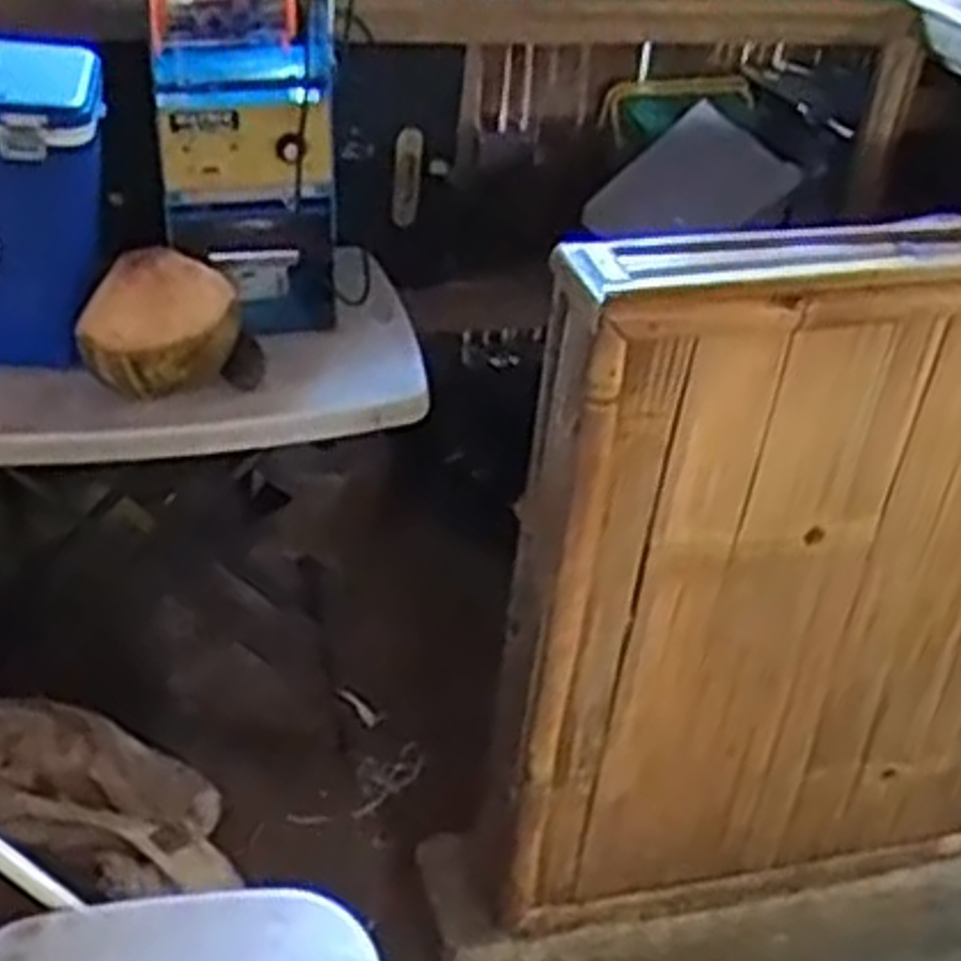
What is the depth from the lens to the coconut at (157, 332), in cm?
159.1
